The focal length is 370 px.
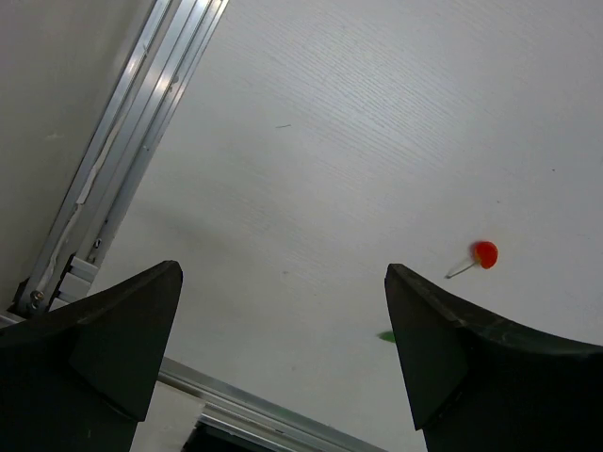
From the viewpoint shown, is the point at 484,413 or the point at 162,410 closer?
the point at 484,413

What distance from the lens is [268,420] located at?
397 millimetres

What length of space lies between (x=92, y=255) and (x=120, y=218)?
0.051 m

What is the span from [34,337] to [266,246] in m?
0.279

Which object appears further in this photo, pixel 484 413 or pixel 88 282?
pixel 88 282

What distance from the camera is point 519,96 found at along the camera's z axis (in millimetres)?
337

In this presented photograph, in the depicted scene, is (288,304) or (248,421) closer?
(288,304)

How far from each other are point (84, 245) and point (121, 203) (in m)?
0.060

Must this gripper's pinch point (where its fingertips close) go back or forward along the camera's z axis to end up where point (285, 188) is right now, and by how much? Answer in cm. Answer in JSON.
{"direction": "forward", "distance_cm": 19.0}

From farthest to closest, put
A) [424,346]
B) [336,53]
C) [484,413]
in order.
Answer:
[336,53], [424,346], [484,413]

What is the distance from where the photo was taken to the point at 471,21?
0.318 m

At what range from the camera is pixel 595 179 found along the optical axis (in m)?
0.361

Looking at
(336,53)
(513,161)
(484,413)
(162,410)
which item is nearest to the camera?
(484,413)

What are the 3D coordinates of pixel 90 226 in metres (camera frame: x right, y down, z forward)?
(-0.191, -0.003, 0.345)

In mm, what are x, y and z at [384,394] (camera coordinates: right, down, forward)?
(98, 179, 400)

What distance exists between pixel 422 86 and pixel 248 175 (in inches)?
6.88

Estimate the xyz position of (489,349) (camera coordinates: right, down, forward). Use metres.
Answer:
(0.037, 0.023, 0.070)

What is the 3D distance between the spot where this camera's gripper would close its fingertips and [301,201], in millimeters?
198

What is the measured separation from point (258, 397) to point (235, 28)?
1.164 feet

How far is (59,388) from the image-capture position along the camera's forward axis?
75 mm

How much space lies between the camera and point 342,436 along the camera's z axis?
0.410 metres

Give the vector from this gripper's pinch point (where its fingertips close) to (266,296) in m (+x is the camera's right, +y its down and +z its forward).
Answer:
(-0.022, 0.048, 0.212)

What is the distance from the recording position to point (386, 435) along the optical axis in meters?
0.414

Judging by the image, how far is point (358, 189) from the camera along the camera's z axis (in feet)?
1.132

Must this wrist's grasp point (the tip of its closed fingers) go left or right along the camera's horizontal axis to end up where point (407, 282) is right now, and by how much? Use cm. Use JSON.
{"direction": "right", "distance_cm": 4.2}

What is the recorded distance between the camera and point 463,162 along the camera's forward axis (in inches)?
13.68

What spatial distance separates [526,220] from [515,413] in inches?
14.31
